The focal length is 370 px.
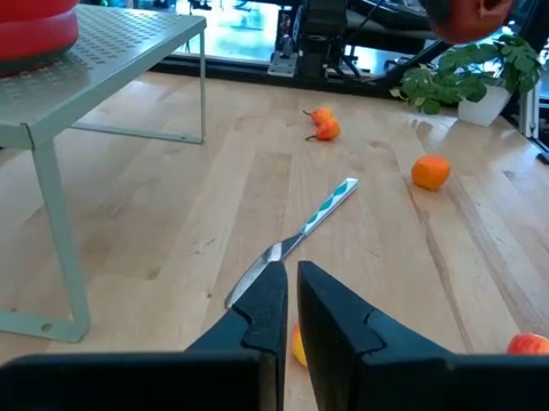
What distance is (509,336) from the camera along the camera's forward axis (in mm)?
279

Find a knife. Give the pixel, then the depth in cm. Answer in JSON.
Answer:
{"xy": [293, 241], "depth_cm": 33.9}

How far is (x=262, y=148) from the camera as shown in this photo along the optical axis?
0.492 metres

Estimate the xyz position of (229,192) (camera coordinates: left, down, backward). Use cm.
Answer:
(4.9, -1.4, -39.9)

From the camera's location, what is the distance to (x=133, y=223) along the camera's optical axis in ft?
1.114

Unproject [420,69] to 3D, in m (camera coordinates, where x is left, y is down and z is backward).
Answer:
(-0.254, -0.239, -0.662)

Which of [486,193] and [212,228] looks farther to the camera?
[486,193]

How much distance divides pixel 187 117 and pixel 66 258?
1.288 feet

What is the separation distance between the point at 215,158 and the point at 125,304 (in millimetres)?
238

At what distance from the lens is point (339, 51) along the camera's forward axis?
2.384 feet

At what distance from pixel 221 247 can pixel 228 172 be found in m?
0.131

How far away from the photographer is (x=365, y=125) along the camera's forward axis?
0.595 m

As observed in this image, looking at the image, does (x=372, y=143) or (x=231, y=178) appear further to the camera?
(x=372, y=143)

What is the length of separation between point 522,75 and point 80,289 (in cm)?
65.6

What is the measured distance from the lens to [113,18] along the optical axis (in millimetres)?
354

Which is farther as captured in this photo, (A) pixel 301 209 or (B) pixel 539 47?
(B) pixel 539 47

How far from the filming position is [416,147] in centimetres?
54.2

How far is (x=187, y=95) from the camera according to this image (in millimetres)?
634
